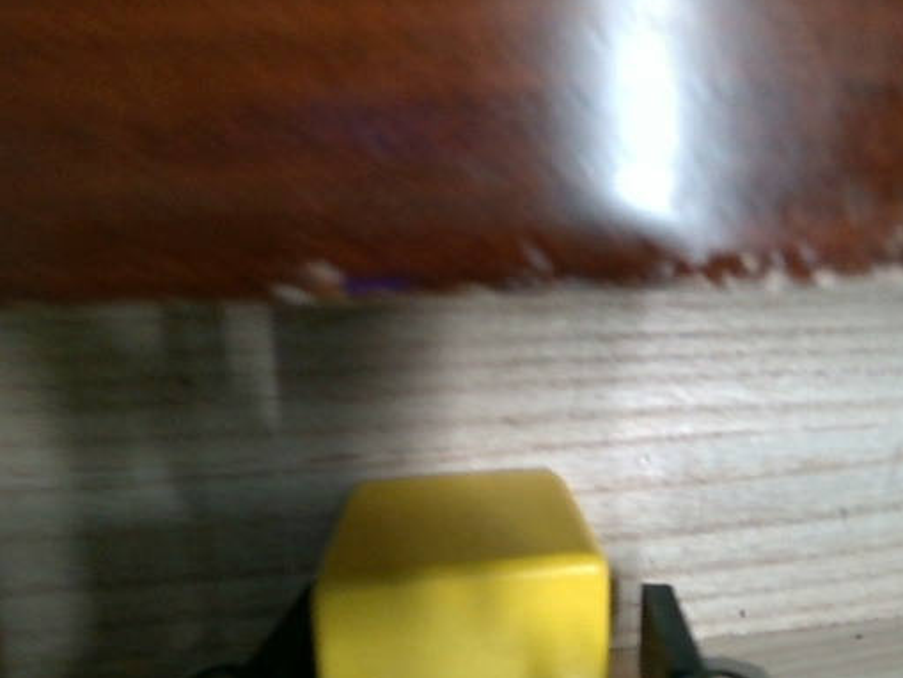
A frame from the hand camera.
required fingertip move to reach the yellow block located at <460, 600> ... 0 centimeters to the left, 2 centimeters up, 4 centimeters back
